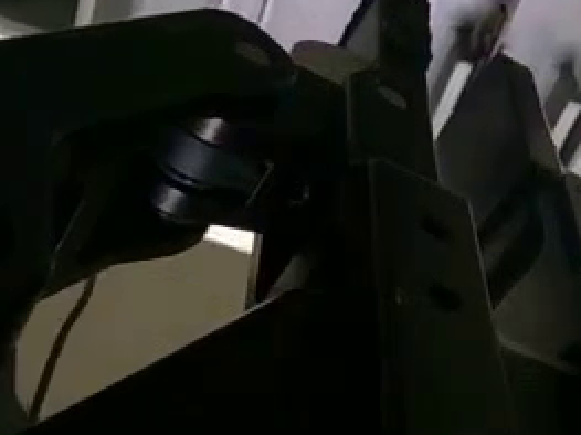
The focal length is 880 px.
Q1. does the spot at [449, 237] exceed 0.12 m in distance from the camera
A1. nope

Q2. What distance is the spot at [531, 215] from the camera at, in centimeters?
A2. Roughly 11.6 cm.

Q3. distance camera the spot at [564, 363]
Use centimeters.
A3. Close to 9.2 cm.

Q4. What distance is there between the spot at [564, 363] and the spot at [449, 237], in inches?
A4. It comes to 0.7 in.

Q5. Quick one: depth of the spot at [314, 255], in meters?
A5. The camera is 0.098 m from the spot at [314, 255].

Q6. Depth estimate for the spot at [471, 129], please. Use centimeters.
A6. Roughly 14.4 cm.

